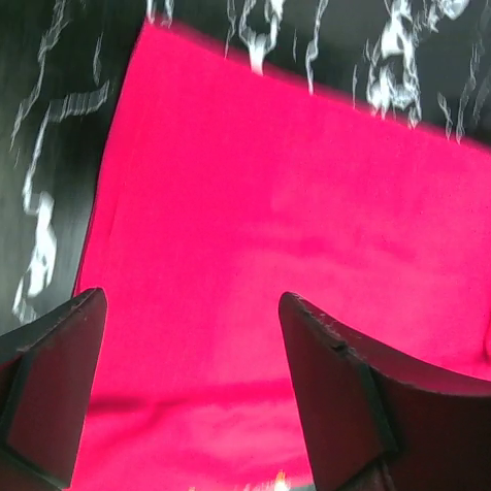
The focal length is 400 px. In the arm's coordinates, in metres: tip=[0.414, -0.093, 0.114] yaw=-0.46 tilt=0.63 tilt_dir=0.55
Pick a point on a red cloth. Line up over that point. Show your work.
Red cloth: at (250, 188)
Where the gripper would land: (131, 230)
Gap right in the picture ≈ 0.077 m
Gap up in the picture ≈ 0.021 m
Picture right, in the arm's axes = (cos(yaw), sin(yaw)) = (cos(-0.46), sin(-0.46)) = (0.896, -0.444)
Picture up, in the arm's axes = (-sin(yaw), cos(yaw)) = (0.444, 0.896)
Move = gap right * picture right + gap up * picture up = 0.077 * (0.896, -0.444) + 0.021 * (0.444, 0.896) = (0.078, -0.015) m
New position = tip + move = (0.414, -0.093) + (0.078, -0.015) = (0.492, -0.108) m
Distance to move = sqrt(0.078^2 + (-0.015)^2) = 0.079 m
Already lined up (within 0.02 m)? 0.079 >= 0.02, so no
